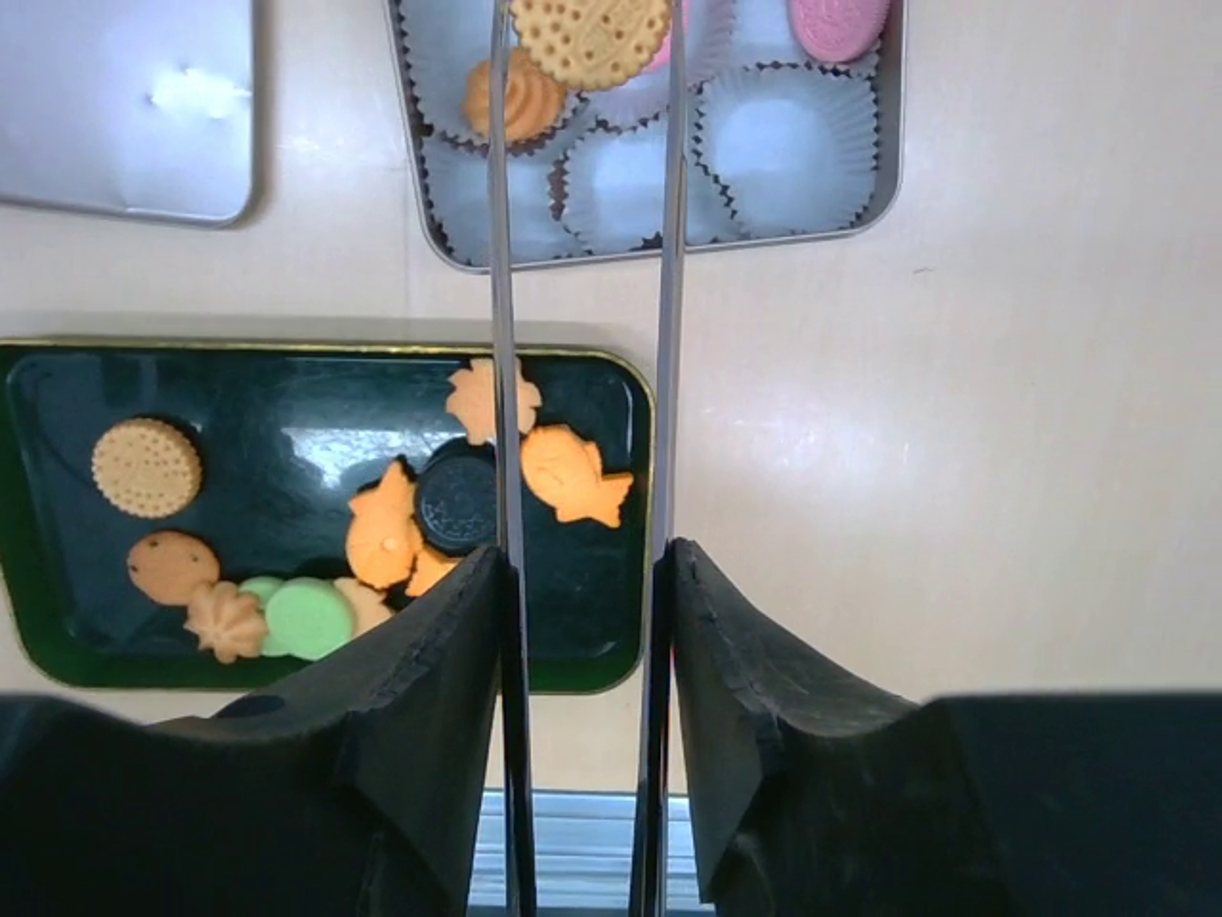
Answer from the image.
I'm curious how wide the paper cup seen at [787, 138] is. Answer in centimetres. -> 7.4 centimetres
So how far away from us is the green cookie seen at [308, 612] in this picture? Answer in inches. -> 14.6 inches
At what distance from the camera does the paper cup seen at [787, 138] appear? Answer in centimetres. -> 30.3 centimetres
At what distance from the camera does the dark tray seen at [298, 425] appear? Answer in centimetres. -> 35.9 centimetres
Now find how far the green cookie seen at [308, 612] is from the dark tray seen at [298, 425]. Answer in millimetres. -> 92 millimetres
